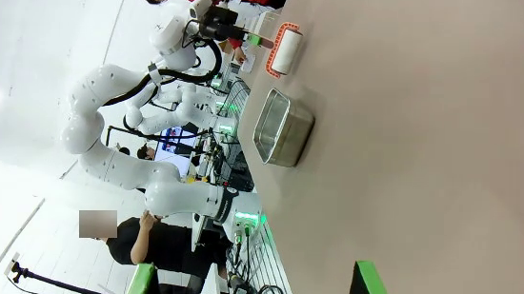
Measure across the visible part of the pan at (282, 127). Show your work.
Real size ≈ 12.5 cm
Edge pixels: (270, 164), (295, 99)
Size in the image = √((295 − 270)² + (164 − 99)²) = 70 px
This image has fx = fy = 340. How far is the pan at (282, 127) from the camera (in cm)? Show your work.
Distance from the camera = focal length × real size ÷ size in the image = 340 × 12.5 ÷ 70 = 60.7 cm
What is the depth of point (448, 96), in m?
0.303
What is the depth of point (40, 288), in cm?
273.7
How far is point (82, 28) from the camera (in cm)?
390.7
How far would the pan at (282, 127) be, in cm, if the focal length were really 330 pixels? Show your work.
Distance from the camera = focal length × real size ÷ size in the image = 330 × 12.5 ÷ 70 = 58.9 cm
